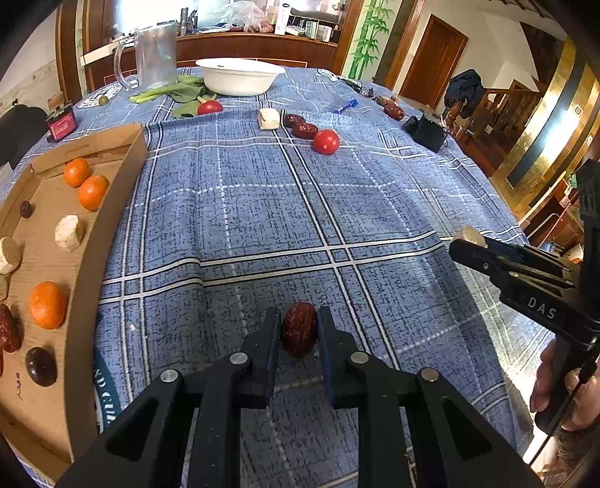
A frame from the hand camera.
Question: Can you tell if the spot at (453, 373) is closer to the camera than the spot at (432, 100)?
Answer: yep

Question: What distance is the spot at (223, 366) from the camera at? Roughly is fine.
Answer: 7 cm

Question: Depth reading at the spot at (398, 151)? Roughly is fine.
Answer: 29 cm

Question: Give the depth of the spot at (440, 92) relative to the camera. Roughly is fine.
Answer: 319 cm

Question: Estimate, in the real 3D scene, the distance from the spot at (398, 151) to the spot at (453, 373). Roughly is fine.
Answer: 28 cm

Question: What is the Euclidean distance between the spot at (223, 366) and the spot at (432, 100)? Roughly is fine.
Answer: 539 cm

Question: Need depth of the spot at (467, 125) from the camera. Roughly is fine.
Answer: 207 cm

